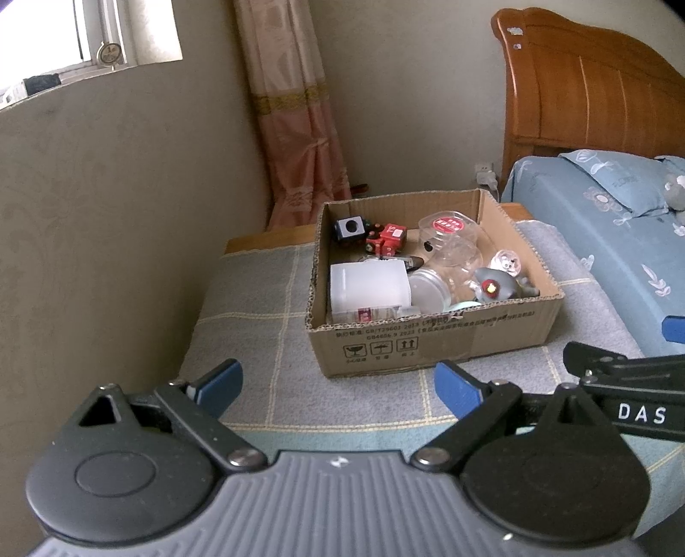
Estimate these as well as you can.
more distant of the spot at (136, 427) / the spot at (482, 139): the spot at (482, 139)
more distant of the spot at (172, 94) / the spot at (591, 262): the spot at (591, 262)
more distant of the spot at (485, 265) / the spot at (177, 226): the spot at (177, 226)
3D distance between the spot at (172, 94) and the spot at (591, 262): 100.8 centimetres
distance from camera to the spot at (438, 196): 44.6 centimetres
